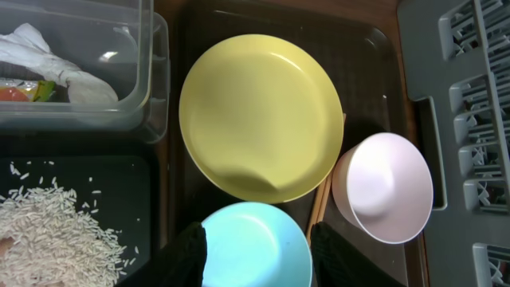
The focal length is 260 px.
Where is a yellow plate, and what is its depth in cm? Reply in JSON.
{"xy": [259, 115], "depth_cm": 29.2}
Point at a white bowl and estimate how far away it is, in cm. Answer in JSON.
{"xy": [386, 187], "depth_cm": 32.6}
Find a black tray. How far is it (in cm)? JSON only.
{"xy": [131, 183], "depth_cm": 24.1}
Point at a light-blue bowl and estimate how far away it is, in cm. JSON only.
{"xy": [251, 234], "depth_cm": 26.7}
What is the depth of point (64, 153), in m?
0.224
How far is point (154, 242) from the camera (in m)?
0.239
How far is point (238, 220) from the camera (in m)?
0.265
